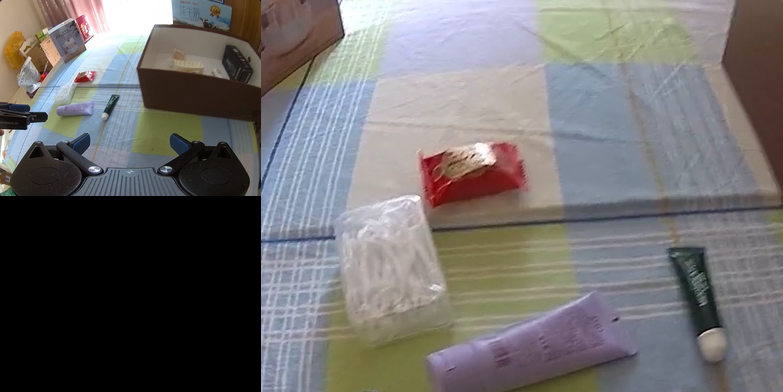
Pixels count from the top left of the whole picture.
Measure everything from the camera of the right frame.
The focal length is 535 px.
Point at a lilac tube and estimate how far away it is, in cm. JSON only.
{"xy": [532, 349], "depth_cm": 27.0}
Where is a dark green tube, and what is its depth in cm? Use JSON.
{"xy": [696, 292], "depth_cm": 30.7}
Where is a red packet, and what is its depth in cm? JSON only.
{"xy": [472, 171], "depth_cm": 33.6}
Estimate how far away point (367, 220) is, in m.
0.317
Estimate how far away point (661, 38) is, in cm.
48.0
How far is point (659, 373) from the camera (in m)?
0.286
